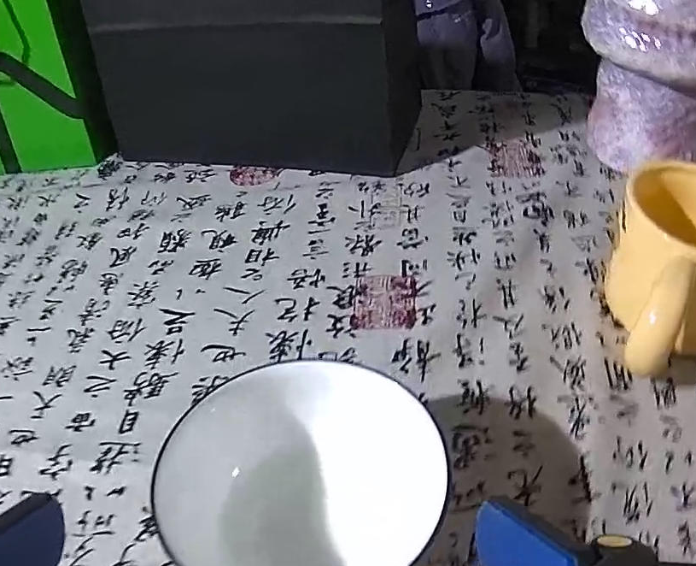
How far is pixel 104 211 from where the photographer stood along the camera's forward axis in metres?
0.511

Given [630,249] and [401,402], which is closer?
[401,402]

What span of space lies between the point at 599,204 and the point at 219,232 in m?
0.293

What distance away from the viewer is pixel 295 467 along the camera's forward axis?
30.1 centimetres

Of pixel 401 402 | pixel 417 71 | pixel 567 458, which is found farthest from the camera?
pixel 417 71

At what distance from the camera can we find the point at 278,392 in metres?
0.289

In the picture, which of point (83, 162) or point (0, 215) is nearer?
point (0, 215)

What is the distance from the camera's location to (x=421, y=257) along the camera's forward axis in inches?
17.05

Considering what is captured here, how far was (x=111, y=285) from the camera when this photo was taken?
434mm

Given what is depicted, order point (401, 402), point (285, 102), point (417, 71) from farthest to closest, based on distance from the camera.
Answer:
point (417, 71) > point (285, 102) > point (401, 402)

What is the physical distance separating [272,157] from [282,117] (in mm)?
41

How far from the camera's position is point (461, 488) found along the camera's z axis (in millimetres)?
296

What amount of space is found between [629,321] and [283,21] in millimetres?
316

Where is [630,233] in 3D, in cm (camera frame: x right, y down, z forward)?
(16.2, -3.1, 33.9)

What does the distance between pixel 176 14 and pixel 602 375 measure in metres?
0.404

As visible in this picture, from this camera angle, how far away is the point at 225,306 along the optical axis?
0.408m

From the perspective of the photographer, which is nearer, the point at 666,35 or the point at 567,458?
the point at 567,458

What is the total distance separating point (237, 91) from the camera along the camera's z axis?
0.493m

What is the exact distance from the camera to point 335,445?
0.969 feet

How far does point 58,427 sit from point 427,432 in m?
0.220

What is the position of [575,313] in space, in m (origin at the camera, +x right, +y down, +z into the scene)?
(0.143, 0.016, 0.383)

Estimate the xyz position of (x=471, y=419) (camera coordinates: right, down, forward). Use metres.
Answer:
(0.066, 0.071, 0.327)

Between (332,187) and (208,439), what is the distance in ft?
0.878
